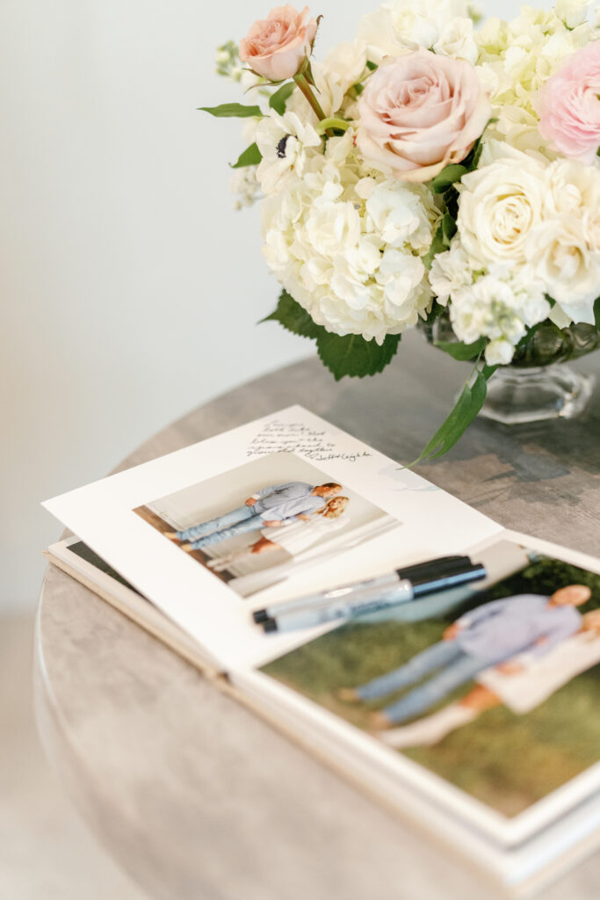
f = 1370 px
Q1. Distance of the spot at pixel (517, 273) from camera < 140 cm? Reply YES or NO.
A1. YES

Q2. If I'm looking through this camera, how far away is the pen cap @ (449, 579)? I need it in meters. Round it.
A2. The camera is 0.80 m from the pen cap @ (449, 579).

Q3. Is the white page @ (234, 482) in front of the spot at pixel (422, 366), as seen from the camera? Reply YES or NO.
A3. YES

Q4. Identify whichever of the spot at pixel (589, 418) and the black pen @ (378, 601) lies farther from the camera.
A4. The spot at pixel (589, 418), I'd say.

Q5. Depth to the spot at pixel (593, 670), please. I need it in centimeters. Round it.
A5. Somewhere near 74 cm.

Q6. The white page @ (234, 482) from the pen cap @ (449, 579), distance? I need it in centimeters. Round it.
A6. 18 cm

